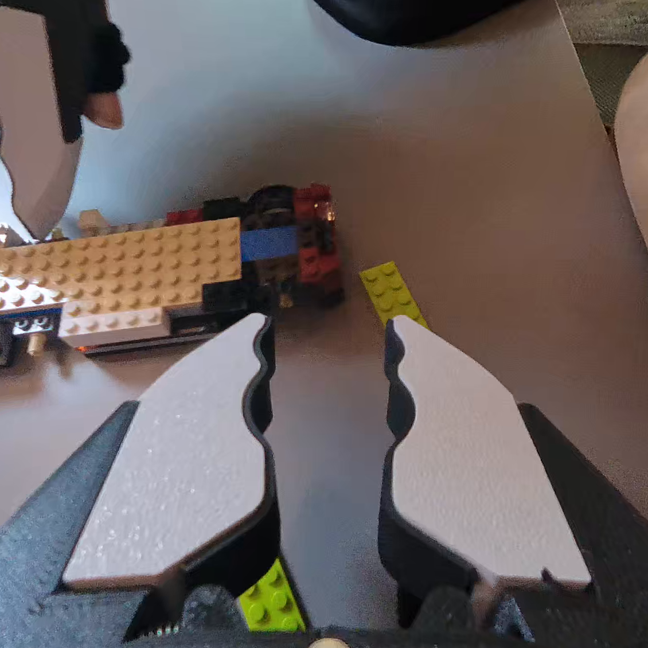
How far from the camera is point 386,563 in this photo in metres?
0.075

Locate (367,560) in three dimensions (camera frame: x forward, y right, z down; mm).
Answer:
(151, 15, 80)

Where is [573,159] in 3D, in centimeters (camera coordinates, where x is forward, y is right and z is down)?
(22.7, 12.1, -7.8)

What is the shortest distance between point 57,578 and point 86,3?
0.567 feet

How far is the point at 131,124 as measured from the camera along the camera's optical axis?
269mm

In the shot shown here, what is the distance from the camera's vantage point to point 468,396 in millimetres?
94

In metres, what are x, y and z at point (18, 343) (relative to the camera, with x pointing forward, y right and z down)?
(0.205, -0.133, 0.010)

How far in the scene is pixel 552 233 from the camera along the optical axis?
207mm

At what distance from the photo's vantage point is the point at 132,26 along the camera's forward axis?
1.030ft

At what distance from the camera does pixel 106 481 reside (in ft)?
0.245

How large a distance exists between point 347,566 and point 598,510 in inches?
4.04

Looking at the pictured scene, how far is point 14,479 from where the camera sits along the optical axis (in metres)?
0.175

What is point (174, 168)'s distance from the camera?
249 mm

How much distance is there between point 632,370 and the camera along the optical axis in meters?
0.174
